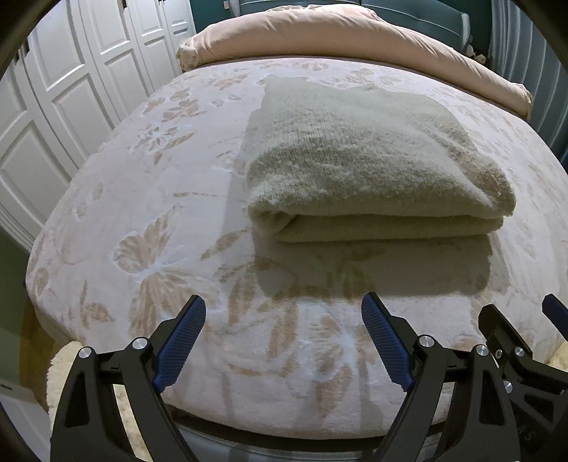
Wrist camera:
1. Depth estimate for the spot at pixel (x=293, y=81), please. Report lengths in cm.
Roughly 19.2 cm
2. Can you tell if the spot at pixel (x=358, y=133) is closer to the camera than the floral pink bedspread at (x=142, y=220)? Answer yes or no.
Yes
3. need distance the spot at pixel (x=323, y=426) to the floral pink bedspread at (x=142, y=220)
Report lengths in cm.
Roughly 23.6 cm
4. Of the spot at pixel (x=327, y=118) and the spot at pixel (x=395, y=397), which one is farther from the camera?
The spot at pixel (x=327, y=118)
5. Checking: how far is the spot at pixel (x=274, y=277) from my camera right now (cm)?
Roughly 15.4 cm
